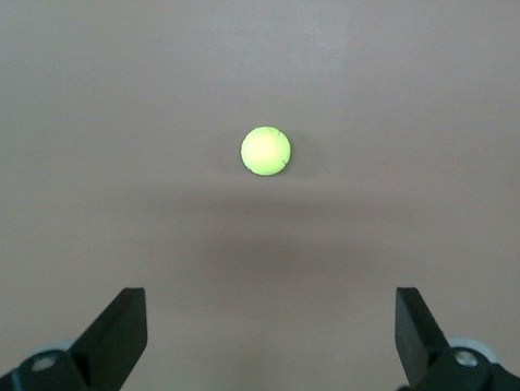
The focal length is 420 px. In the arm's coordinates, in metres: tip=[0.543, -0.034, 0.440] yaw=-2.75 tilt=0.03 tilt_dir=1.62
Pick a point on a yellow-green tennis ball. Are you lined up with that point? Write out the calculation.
Yellow-green tennis ball: at (265, 145)
Where the gripper would land: (294, 143)
Gap right in the image ≈ -0.037 m
Gap up in the image ≈ 0.004 m
Image right, in the arm's axes = (cos(yaw), sin(yaw)) = (cos(-2.75), sin(-2.75)) = (-0.924, -0.382)
Image up, in the arm's axes = (-sin(yaw), cos(yaw)) = (0.382, -0.924)
Move = gap right · image right + gap up · image up = -0.037 · (-0.924, -0.382) + 0.004 · (0.382, -0.924) = (0.036, 0.010) m
New position = tip + move = (0.543, -0.034) + (0.036, 0.010) = (0.579, -0.024) m
Distance to move = √(0.036² + 0.010²) = 0.037 m
Lined up (within 0.02 m)? 0.037 ≥ 0.02, so no
